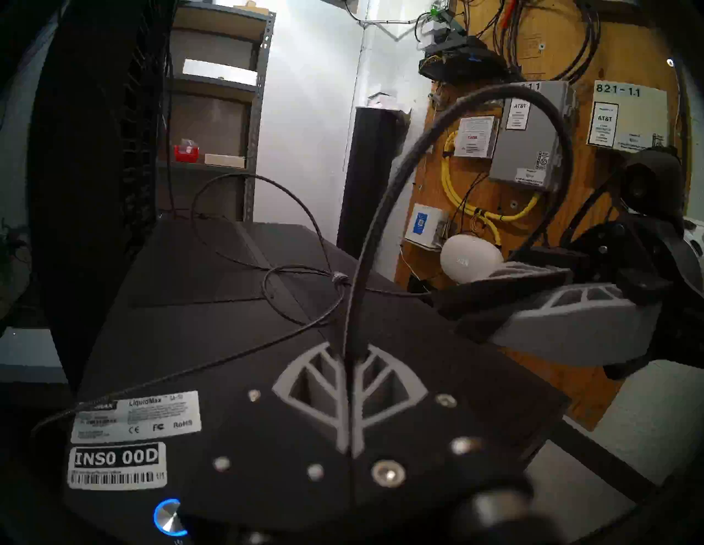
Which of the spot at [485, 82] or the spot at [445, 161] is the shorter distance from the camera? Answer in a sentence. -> That's the spot at [485, 82].
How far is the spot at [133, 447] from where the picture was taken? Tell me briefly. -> Close to 103 mm.
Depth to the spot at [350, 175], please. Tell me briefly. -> Maybe 1654 mm.
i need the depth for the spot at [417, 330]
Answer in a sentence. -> I'd estimate 265 mm.
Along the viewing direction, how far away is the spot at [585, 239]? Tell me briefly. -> 133 mm from the camera.
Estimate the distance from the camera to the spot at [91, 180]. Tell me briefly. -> Close to 271 mm.
